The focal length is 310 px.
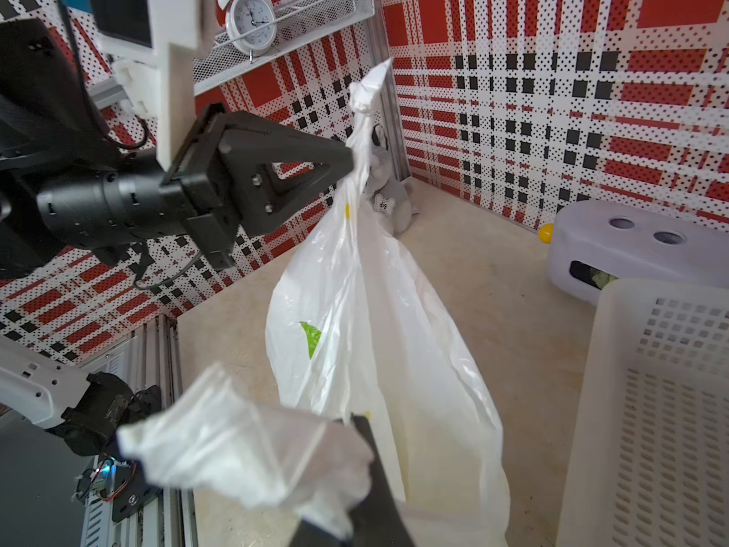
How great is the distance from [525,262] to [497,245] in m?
0.064

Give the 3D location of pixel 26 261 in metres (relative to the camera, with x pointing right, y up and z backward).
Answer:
(-0.233, 0.007, -0.196)

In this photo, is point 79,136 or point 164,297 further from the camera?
point 164,297

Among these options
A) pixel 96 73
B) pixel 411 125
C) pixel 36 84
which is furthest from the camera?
pixel 411 125

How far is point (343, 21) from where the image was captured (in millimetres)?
589

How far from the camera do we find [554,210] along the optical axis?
608 mm

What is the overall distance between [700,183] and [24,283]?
3.646 ft

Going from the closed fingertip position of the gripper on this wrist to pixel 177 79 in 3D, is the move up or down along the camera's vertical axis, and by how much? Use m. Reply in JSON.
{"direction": "up", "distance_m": 0.145}

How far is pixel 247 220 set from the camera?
8.22 inches

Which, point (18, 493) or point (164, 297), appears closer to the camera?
point (18, 493)

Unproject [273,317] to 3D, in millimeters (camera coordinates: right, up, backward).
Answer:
(-69, -31, -226)

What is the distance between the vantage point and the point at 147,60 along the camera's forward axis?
14.3 centimetres

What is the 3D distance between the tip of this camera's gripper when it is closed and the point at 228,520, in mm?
429

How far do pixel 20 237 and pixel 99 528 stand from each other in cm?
46.1

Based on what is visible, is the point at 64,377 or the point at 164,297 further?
the point at 164,297

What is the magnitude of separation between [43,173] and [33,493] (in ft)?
2.018

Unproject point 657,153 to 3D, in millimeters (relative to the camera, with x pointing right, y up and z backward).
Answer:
(388, 149, -430)

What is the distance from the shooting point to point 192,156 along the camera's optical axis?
17.0 centimetres

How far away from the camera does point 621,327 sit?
378mm

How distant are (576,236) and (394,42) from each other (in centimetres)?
55.1

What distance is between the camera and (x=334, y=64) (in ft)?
2.282

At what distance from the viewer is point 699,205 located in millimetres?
426

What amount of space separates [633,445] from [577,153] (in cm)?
39.3

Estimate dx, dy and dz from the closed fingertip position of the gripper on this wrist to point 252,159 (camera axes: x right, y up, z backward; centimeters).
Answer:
(-6.3, 11.4, -8.5)

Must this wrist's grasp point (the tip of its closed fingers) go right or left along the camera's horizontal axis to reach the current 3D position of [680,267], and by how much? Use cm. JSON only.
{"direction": "right", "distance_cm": 36.0}

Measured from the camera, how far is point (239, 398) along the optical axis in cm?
7.0

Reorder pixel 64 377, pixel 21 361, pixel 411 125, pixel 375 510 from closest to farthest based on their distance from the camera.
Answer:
pixel 375 510, pixel 21 361, pixel 64 377, pixel 411 125
